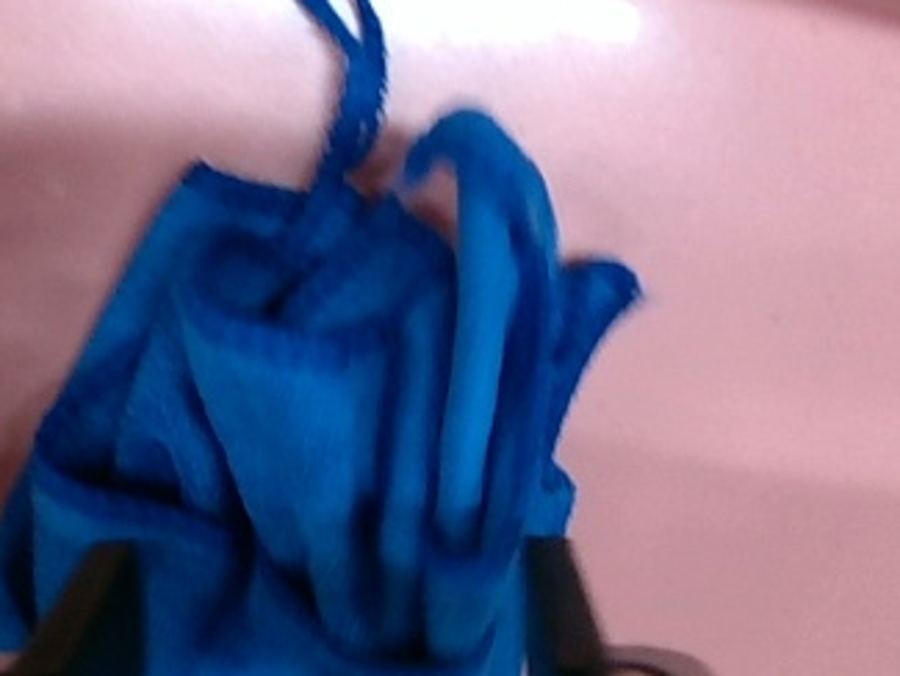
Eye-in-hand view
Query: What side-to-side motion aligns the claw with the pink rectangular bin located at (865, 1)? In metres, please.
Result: right by 0.107
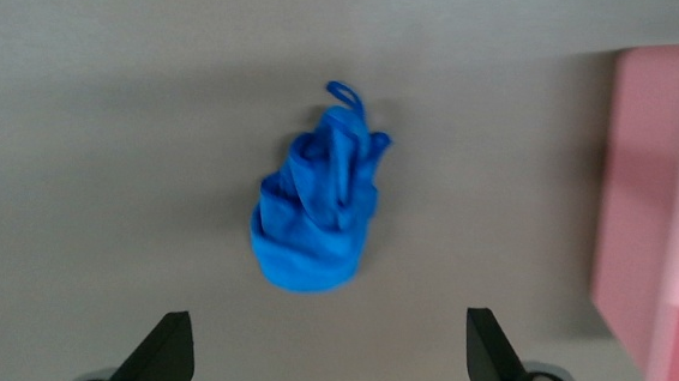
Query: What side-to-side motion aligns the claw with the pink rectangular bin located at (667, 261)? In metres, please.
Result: right by 0.205
